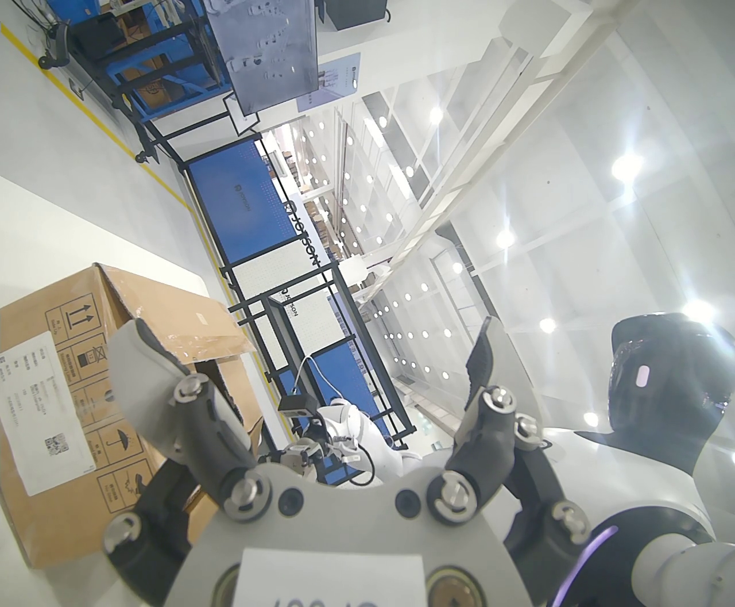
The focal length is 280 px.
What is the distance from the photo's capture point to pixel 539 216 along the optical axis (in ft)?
14.147

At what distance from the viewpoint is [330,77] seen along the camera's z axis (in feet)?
10.362

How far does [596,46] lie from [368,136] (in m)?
3.538

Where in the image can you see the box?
(144, 311)

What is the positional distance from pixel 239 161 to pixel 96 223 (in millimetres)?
2466

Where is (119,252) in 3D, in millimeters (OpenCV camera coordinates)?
(-477, -116, 543)

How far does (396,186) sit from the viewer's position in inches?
214.66

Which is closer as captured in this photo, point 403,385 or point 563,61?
point 563,61

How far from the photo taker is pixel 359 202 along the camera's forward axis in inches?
244.77

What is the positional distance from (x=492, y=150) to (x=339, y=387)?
4.564m

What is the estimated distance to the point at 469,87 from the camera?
4120 mm

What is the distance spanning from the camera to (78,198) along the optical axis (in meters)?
1.360

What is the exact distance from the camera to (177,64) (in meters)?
2.008

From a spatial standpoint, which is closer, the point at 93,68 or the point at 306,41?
the point at 93,68

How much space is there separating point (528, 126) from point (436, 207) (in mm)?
1834

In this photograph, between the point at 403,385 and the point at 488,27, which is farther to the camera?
the point at 403,385

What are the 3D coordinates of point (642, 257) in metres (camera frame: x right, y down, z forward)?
(3.913, -0.687, 3.430)

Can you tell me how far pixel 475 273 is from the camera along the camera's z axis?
551.8cm
